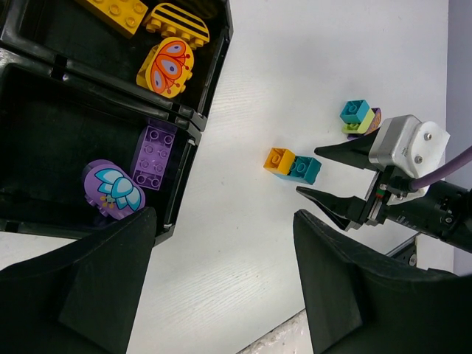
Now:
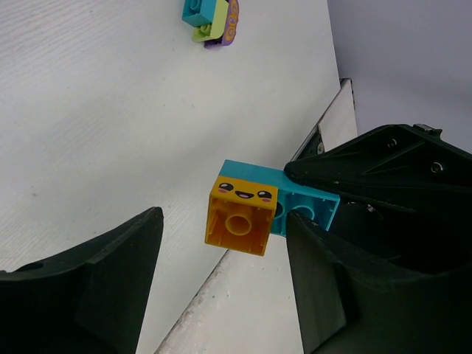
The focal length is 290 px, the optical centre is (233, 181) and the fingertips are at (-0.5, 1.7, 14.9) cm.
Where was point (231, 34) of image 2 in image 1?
[370, 133]
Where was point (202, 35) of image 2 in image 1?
[350, 129]
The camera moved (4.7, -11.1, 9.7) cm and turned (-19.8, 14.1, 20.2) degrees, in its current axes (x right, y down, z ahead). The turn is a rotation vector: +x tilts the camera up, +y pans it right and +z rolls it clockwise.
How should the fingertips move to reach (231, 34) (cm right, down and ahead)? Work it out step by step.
Same point in image 1: (370, 133)
Lens distortion: small
Corrected for the turn = (370, 133) rotated by (19.8, -14.1, -20.2) degrees = (260, -8)
Shift in y = -8 - 34 = -42 px
Pixels from centre = -8 - 181 = -189 px
Depth = (focal length × move down - pixels from centre × move ahead) / shift = (290 × (-11.1) - (-189) × 9.7) / (-42) = (-3219 - (-1833.3)) / (-42) = -1385.7 / (-42) = 33.0 cm
Right of the camera ≈ -0.2 cm
Down from the camera ≈ -16.9 cm
Offset = (right, down, depth) - fingertips = (-0.2, -16.9, 33.0) - (-0.5, 1.7, 14.9) = (0.3, -18.6, 18.1) cm
Would closing now pinch that exact spot? no
